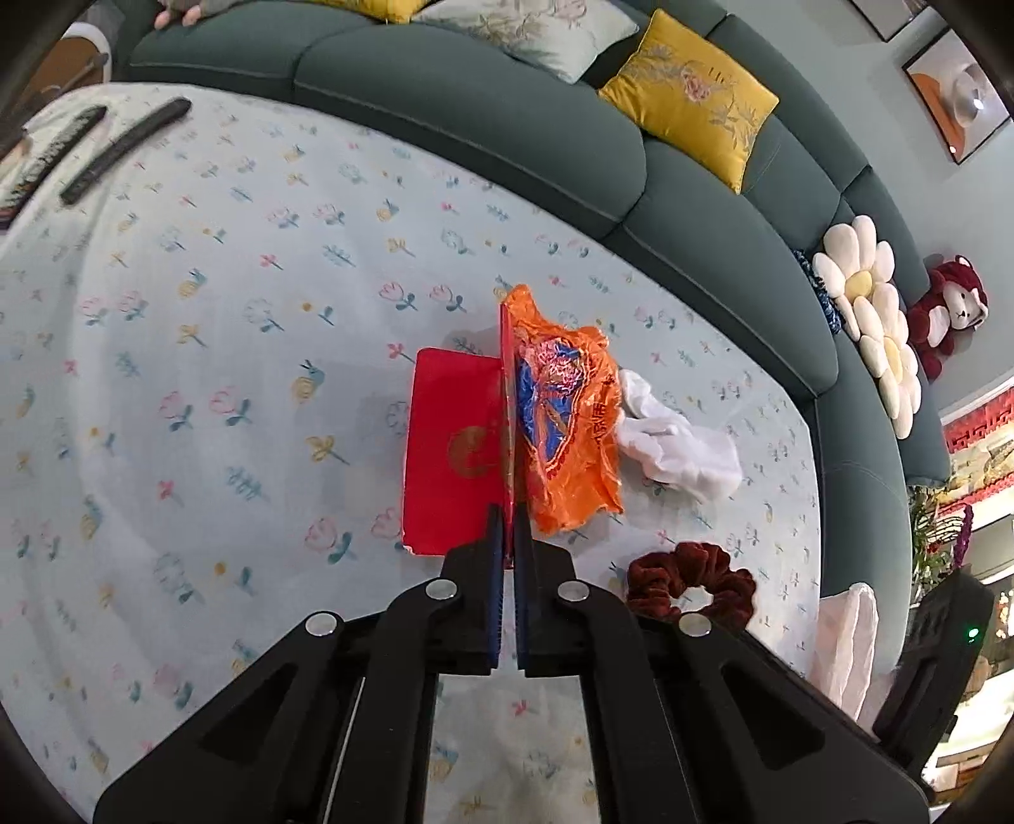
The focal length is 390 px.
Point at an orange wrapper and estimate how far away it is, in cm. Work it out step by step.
Pixel: (568, 390)
Edge pixels: (559, 325), (581, 524)
Span in the image = sqrt((581 - 559)**2 + (524 - 325)**2) = 200 px
Physical span ~ 9.6 cm
Distance = focal length * physical span / span in the image = 390 * 9.6 / 200 = 18.7 cm
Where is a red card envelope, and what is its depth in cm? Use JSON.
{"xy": [455, 413], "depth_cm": 15.6}
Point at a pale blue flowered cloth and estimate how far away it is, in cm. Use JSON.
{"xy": [213, 333], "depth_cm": 15.5}
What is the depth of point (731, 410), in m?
0.31
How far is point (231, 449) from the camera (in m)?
0.14
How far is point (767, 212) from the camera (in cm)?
89.2
